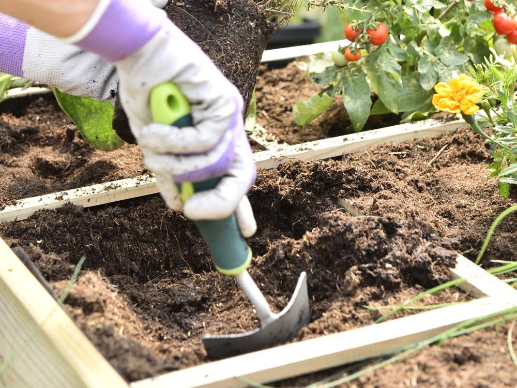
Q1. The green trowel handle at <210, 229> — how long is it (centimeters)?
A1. 13.4 cm.

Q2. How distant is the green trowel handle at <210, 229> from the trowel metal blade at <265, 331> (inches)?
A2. 3.7 in.

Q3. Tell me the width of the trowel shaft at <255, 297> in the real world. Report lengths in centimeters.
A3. 1.0 cm.

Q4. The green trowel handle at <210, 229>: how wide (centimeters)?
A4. 2.7 cm.

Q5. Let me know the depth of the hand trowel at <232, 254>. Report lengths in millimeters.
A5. 604 mm.

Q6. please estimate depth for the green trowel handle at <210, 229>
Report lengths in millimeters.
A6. 591 mm.

